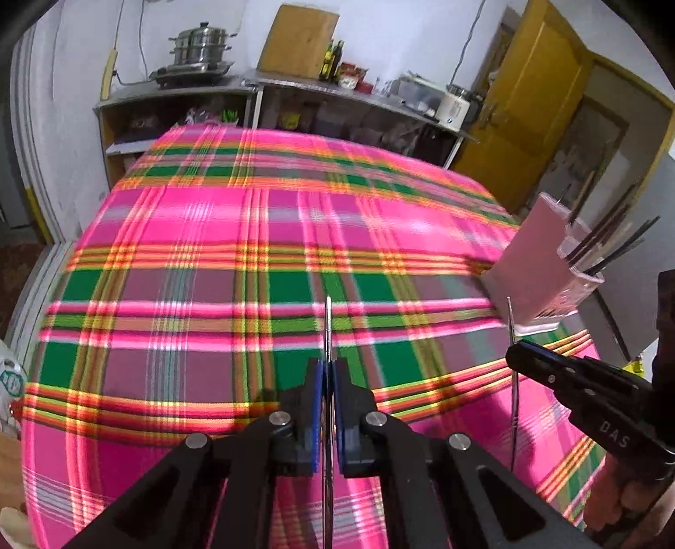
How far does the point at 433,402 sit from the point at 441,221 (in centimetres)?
27.7

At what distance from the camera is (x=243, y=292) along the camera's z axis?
8.12 inches

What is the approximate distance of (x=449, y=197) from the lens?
18.60 inches

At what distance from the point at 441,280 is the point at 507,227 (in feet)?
1.083

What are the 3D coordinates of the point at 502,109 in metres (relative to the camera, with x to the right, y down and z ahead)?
(0.960, -0.982, 1.128)

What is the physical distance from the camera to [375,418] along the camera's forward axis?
3.05 inches

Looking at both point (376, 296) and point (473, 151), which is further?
point (473, 151)

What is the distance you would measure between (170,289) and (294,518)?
0.188 metres

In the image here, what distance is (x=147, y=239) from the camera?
21.1 cm

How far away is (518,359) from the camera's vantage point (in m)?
0.143

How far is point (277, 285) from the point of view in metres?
0.221

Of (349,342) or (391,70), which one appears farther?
(391,70)

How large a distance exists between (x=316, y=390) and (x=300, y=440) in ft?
0.082

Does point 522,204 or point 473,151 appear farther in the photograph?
point 522,204

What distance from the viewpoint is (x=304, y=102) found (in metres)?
1.227

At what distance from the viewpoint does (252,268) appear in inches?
8.83

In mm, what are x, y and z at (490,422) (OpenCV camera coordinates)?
(137, 127, 182)

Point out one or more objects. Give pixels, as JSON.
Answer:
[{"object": "steel steamer pot", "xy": [199, 46]}, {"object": "wooden board", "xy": [299, 41]}, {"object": "thin metal chopstick", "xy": [328, 326]}]
